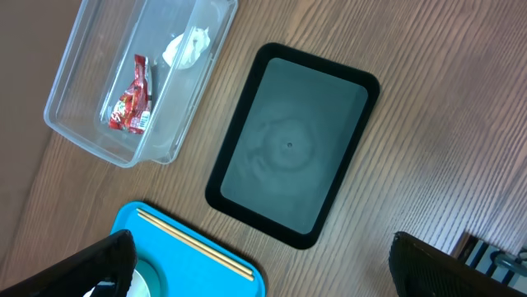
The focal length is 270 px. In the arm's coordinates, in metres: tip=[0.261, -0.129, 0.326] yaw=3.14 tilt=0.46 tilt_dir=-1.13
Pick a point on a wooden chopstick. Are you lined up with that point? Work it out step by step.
Wooden chopstick: at (191, 242)
Where the gripper would land: (306, 167)
Gap right in the image ≈ -0.198 m
Gap up in the image ≈ -0.134 m
Image right, in the arm's axes = (cos(yaw), sin(yaw)) = (cos(3.14), sin(3.14)) = (-1.000, 0.002)
Image up, in the arm's axes = (-sin(yaw), cos(yaw)) = (-0.002, -1.000)
Move = gap right · image right + gap up · image up = -0.198 · (-1.000, 0.002) + (-0.134) · (-0.002, -1.000) = (0.198, 0.134) m
Goal = tip + move = (0.261, -0.129) + (0.198, 0.134) = (0.459, 0.005) m
Length of the move = √(0.198² + 0.134²) = 0.239 m
Lined up (within 0.02 m)? 0.239 ≥ 0.02, so no
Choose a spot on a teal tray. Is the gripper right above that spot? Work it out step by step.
Teal tray: at (193, 275)
Where the gripper would land: (306, 167)
Gap right in the image ≈ -0.197 m
Gap up in the image ≈ -0.196 m
Image right, in the arm's axes = (cos(yaw), sin(yaw)) = (cos(3.14), sin(3.14)) = (-1.000, 0.002)
Image up, in the arm's axes = (-sin(yaw), cos(yaw)) = (-0.002, -1.000)
Move = gap right · image right + gap up · image up = -0.197 · (-1.000, 0.002) + (-0.196) · (-0.002, -1.000) = (0.197, 0.196) m
Goal = tip + move = (0.261, -0.129) + (0.197, 0.196) = (0.458, 0.067) m
Length of the move = √(0.197² + 0.196²) = 0.278 m
Lined up (within 0.02 m)? 0.278 ≥ 0.02, so no
